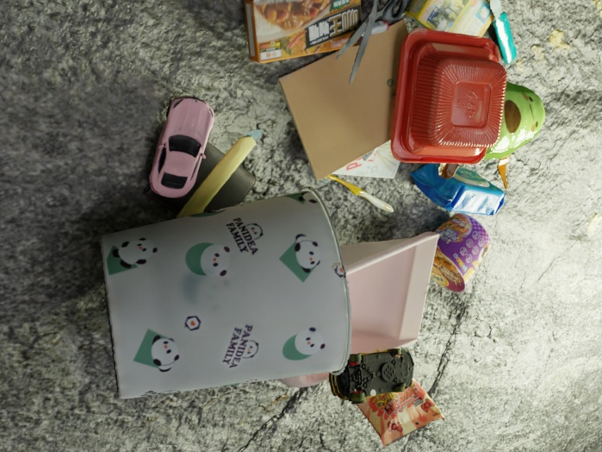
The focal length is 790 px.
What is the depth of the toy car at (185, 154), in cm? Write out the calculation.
Edges: (195, 98), (166, 199)
Actual span ~ 12.2 cm
Span in pixels = sqrt((195 - 166)**2 + (199 - 98)**2) = 105 px
Distance from the camera = focal length * actual span / span in pixels = 790 * 12.2 / 105 = 91.8 cm
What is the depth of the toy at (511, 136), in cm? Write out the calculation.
Edges: (522, 86), (446, 179)
Actual span ~ 18.7 cm
Span in pixels = sqrt((522 - 446)**2 + (179 - 86)**2) = 120 px
Distance from the camera = focal length * actual span / span in pixels = 790 * 18.7 / 120 = 123.1 cm
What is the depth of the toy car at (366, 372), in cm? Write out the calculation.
Edges: (330, 386), (413, 362)
Actual span ~ 13.2 cm
Span in pixels = sqrt((413 - 330)**2 + (386 - 362)**2) = 86 px
Distance from the camera = focal length * actual span / span in pixels = 790 * 13.2 / 86 = 121.3 cm
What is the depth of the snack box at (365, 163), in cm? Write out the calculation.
Edges: (331, 173), (390, 142)
Actual span ~ 9.6 cm
Span in pixels = sqrt((390 - 331)**2 + (173 - 142)**2) = 67 px
Distance from the camera = focal length * actual span / span in pixels = 790 * 9.6 / 67 = 113.2 cm
